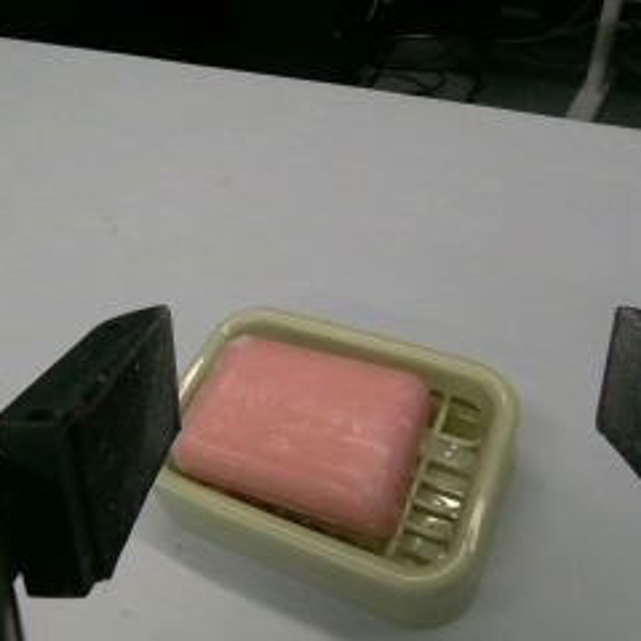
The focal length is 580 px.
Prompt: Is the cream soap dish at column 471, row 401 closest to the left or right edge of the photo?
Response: right

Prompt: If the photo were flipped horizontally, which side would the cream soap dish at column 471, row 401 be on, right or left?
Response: left

